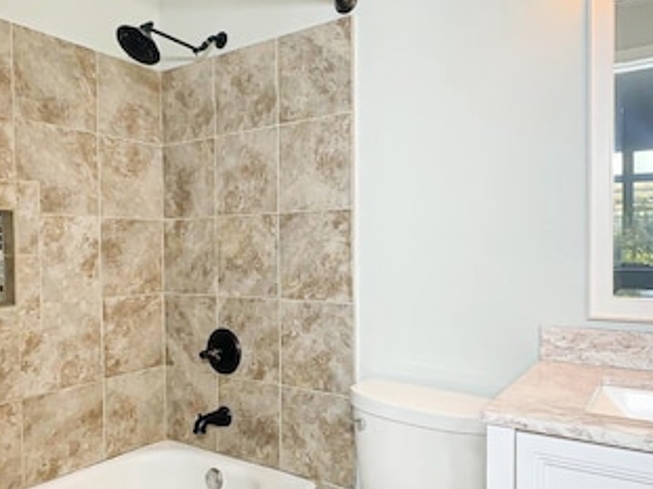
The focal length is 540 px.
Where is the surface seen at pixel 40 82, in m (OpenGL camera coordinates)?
(-0.97, 0.54, -1.83)

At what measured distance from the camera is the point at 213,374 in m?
2.08

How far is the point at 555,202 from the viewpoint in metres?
1.47

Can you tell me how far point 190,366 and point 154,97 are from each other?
1.10m

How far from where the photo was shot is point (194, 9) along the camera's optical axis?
215 cm

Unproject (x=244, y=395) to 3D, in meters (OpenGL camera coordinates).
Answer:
(-0.31, -0.57, -1.99)

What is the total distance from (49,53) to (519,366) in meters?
1.82

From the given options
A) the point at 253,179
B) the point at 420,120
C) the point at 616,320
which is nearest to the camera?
the point at 616,320

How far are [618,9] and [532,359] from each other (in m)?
0.93

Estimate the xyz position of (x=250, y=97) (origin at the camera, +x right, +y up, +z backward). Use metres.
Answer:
(-0.28, 0.52, -1.97)

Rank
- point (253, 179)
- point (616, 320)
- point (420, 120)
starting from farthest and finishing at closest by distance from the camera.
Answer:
point (253, 179) > point (420, 120) > point (616, 320)

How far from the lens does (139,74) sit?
215 cm

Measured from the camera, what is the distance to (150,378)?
7.12ft

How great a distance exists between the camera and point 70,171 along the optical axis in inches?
74.7

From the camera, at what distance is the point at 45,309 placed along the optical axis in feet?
5.96

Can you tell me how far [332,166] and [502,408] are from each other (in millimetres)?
972

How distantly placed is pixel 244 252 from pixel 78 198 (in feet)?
2.04

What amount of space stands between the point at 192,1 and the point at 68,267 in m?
1.14

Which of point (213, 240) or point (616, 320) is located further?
point (213, 240)

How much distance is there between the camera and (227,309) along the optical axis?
203 cm

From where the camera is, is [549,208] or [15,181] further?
[15,181]

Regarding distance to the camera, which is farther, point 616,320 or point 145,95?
point 145,95

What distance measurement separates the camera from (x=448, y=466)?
1392mm
